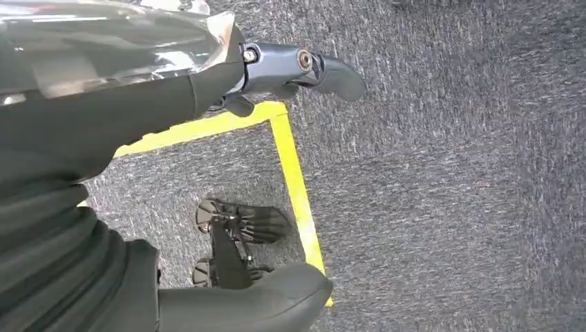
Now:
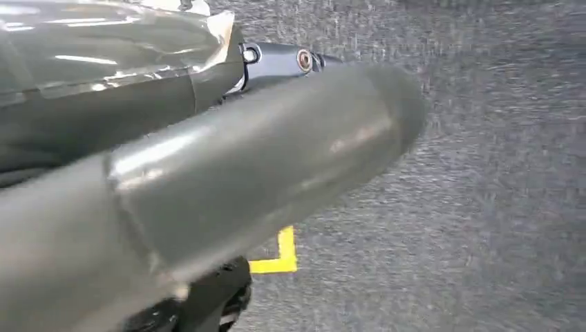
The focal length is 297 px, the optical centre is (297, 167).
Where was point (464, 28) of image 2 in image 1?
[472, 23]
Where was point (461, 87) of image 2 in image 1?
[480, 85]
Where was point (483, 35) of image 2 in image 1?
[495, 27]
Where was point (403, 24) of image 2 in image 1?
[405, 32]
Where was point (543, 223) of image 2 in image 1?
out of view
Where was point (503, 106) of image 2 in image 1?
[533, 98]
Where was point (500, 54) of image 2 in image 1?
[518, 44]
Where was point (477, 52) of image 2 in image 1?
[491, 46]
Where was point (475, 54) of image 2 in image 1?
[490, 47]
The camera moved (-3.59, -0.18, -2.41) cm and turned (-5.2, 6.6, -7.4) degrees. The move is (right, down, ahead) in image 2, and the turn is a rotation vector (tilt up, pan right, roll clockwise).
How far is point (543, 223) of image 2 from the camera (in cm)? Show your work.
In image 1: out of view, so can't triangulate
Estimated depth ≈ 72.6 cm
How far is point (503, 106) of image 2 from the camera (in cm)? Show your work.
In image 1: (533, 98)
Lens distortion: small
With the camera's turn undone = (533, 98) rotated by (5.2, -6.6, 7.4) degrees = (494, 103)
Shift in x = 494 - 503 = -9 px, too small to triangulate
Estimated depth ≈ 63.3 cm
